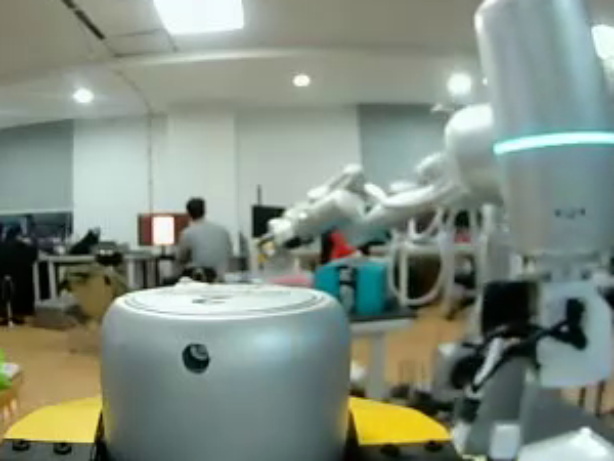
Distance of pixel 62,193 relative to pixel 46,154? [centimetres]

53.3 centimetres

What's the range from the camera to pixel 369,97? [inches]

191.9 inches

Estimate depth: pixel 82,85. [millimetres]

3710 millimetres

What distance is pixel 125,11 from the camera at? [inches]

103.8 inches

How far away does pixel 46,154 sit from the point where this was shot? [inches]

173.6 inches

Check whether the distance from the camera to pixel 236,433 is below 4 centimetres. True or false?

False

